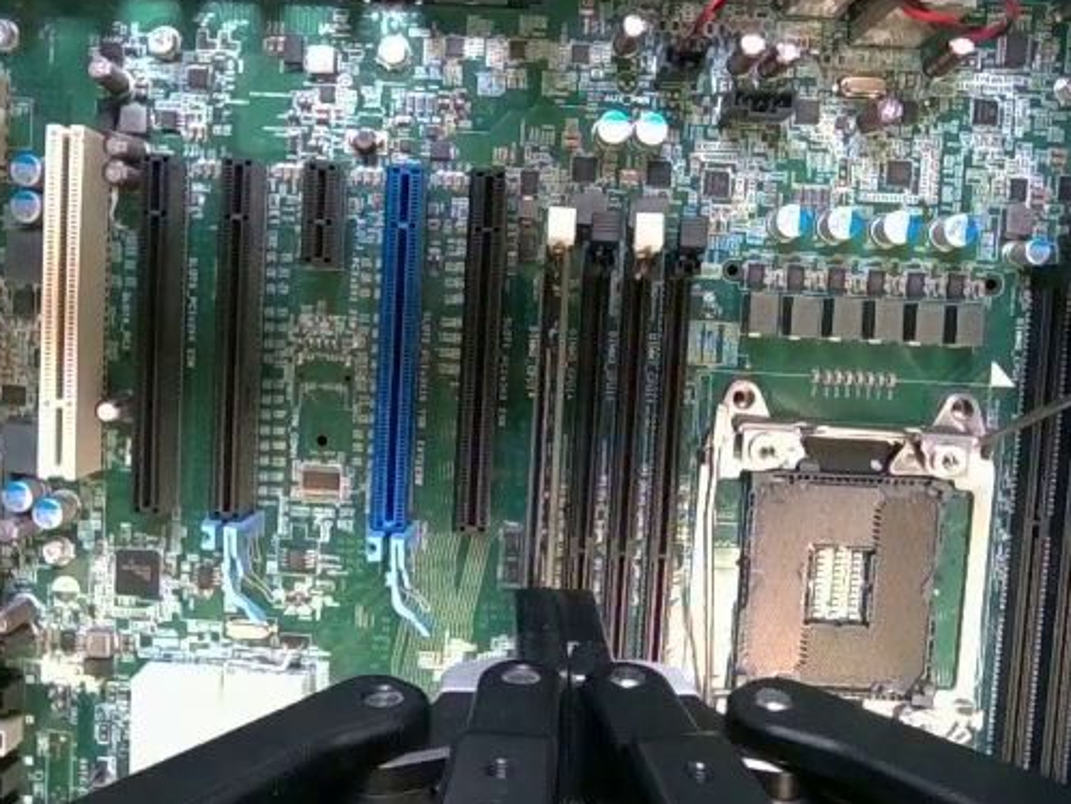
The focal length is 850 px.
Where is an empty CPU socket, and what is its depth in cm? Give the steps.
Location: (846, 570)
Opposite edges: (750, 574), (929, 590)
Span in pixels = sqrt((929 - 750)^2 + (590 - 574)^2) = 180 px
Physical span: about 4.7 cm
Distance from the camera = focal length * physical span / span in pixels = 850 * 4.7 / 180 = 22.2 cm
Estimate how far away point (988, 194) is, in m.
0.213
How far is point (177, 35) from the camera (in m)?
0.214
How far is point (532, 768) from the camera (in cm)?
8.7
